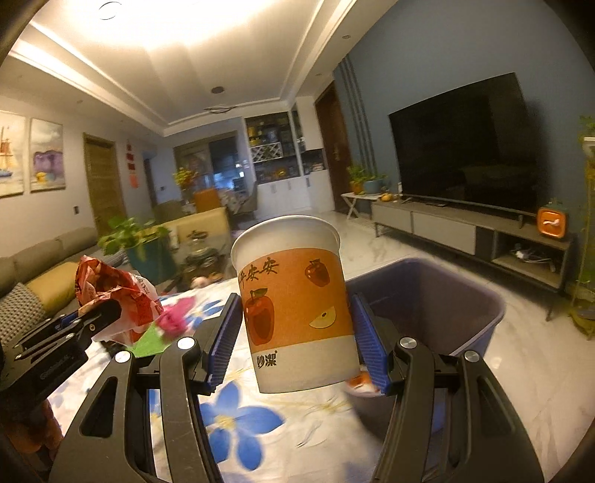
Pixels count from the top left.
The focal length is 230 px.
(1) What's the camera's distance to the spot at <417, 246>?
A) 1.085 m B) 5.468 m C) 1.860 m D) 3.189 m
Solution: C)
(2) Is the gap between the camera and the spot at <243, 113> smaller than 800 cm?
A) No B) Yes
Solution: B)
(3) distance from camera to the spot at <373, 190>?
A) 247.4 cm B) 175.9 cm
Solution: A)
